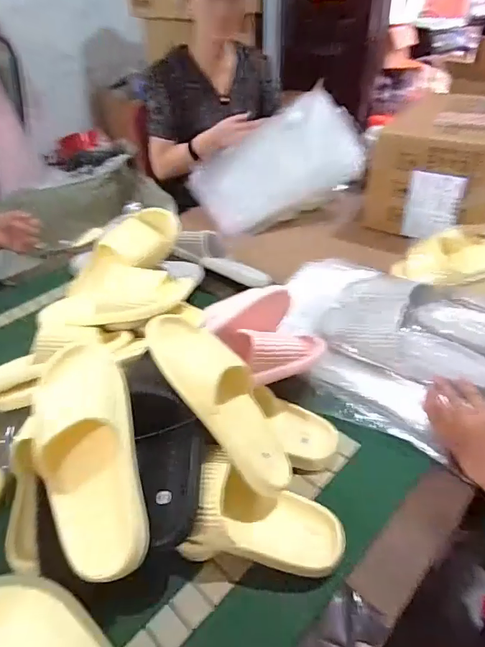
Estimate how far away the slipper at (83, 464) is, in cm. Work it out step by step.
Edges: (69, 347), (103, 581)
Physical span parallel to the image plane ~ 25.2 cm
Apparent span = sqrt((103 - 69)**2 + (581 - 347)**2) = 236 px
Focal length ~ 440 px
Depth = focal length * physical span / apparent span = 440 * 25.2 / 236 = 47.0 cm
